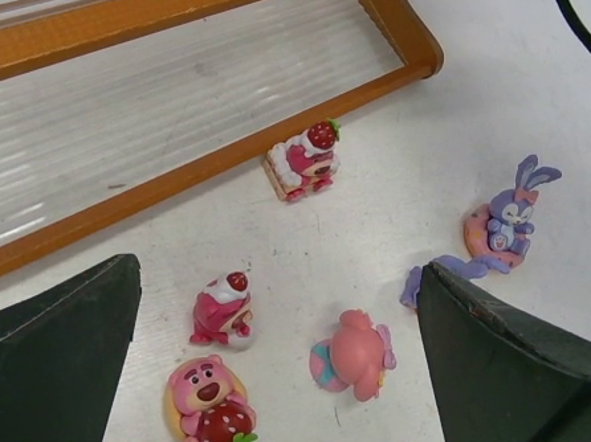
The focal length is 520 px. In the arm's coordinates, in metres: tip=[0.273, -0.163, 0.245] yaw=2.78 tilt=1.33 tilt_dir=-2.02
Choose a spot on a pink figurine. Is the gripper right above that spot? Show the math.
Pink figurine: pixel (357, 357)
Where the gripper would land: (176, 367)
Offset right in the picture ≈ 0.110 m
Offset up in the picture ≈ 0.009 m
Picture right, in the arm's axes = (cos(yaw), sin(yaw)) = (cos(2.78), sin(2.78)) = (-0.935, 0.354)
Picture up, in the arm's axes = (-sin(yaw), cos(yaw)) = (-0.354, -0.935)
Move = offset right × picture right + offset up × picture up = 0.110 × (-0.935, 0.354) + 0.009 × (-0.354, -0.935) = (-0.106, 0.031) m
New position = tip + move = (0.273, -0.163) + (-0.106, 0.031) = (0.167, -0.132) m
Distance to move = √((-0.106)² + 0.031²) = 0.110 m
Lined up (within 0.02 m)? 0.110 ≥ 0.02, so no
